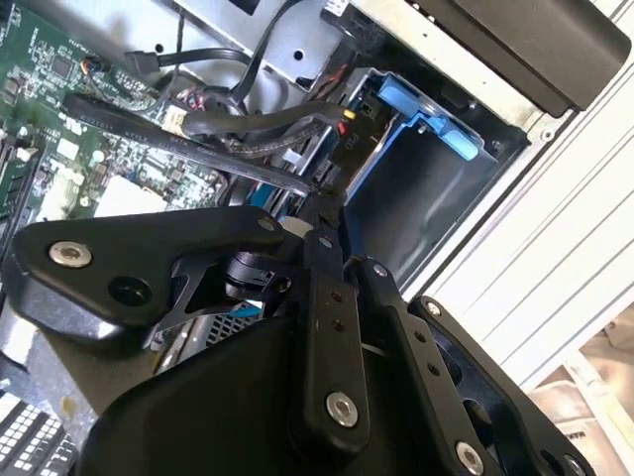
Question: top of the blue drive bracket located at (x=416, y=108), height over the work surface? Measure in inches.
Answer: 6.2

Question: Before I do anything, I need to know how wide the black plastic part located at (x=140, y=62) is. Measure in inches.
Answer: 0.8

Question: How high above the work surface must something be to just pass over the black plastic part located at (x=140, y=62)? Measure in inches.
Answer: 1.8

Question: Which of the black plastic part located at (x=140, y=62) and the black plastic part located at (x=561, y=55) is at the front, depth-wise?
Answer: black plastic part located at (x=561, y=55)

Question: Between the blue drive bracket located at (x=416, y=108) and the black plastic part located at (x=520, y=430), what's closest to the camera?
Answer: black plastic part

